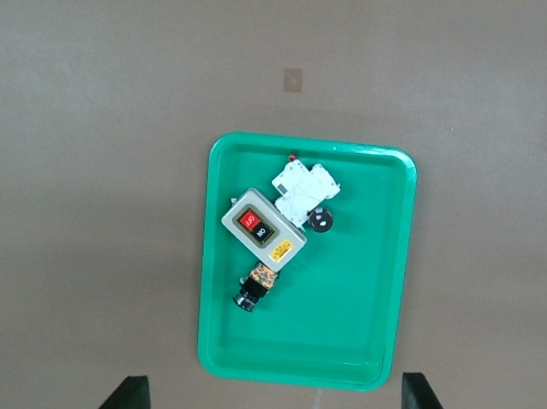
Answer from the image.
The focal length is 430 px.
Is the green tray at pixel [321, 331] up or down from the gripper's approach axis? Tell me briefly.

You'd move down.

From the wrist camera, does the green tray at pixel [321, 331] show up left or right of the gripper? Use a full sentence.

Relative to my fingers, the green tray is on my right.

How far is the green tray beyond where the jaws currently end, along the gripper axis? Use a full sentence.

The along-axis distance from the fingertips to the green tray works out to 0.424 meters.

